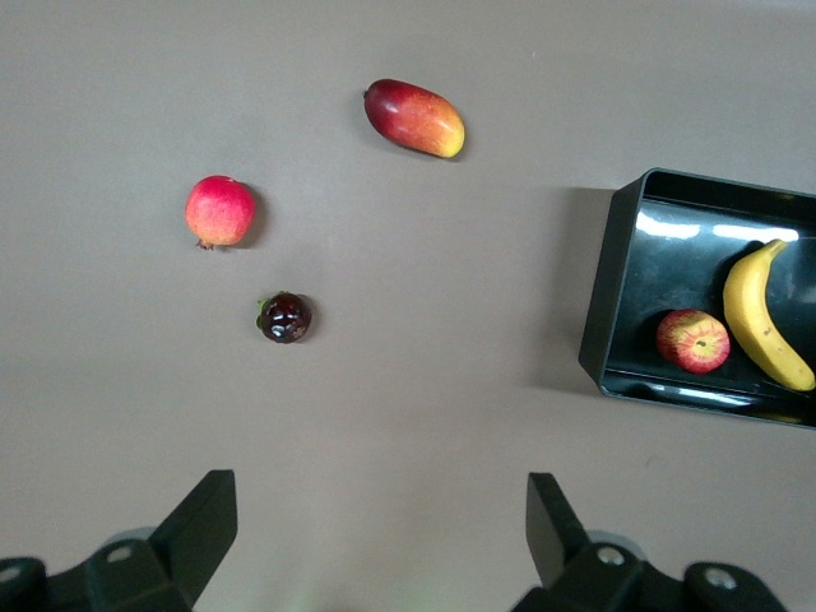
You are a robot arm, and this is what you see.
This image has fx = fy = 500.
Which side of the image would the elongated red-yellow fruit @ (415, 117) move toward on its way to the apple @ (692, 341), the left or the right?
Right.

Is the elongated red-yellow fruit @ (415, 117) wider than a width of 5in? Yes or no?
No.

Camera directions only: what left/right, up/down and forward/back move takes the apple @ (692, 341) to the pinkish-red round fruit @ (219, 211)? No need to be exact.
Left: 21in / up: 6in / back: 0in.

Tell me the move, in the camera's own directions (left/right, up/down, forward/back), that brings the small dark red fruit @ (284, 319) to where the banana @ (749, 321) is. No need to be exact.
Right: 21in / down: 0in / forward: 0in.

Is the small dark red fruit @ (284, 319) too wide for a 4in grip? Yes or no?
No.

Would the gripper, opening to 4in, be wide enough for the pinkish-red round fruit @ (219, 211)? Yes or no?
Yes.

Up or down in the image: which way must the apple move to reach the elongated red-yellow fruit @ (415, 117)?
Up.

